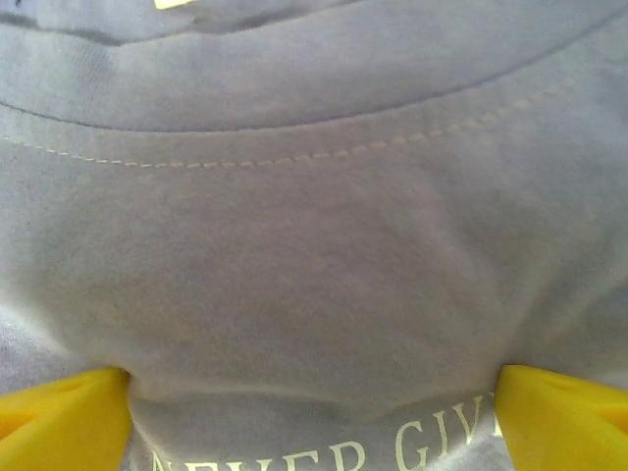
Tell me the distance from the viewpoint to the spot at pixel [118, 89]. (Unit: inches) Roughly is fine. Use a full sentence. Relative to the camera, the spot at pixel [118, 89] sits at a depth of 3 inches.
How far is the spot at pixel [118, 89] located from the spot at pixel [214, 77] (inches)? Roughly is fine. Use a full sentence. The distance of the spot at pixel [118, 89] from the spot at pixel [214, 77] is about 1 inch.
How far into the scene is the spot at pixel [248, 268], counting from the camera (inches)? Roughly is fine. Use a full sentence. From where the picture was taken, the spot at pixel [248, 268] is about 3 inches away.
